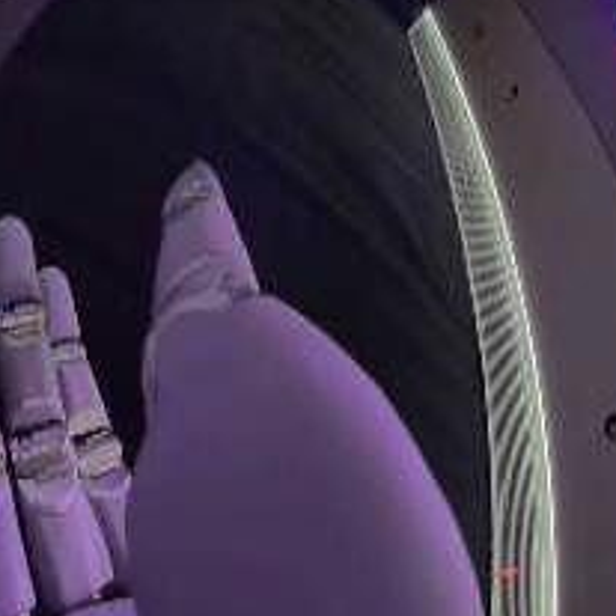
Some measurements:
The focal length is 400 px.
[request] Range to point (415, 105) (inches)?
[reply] 81 in
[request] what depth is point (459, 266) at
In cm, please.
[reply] 182 cm
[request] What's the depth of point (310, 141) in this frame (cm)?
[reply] 127 cm
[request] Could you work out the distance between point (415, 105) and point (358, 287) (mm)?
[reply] 1240 mm
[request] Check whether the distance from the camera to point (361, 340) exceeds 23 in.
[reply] Yes
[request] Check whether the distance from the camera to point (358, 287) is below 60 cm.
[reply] No
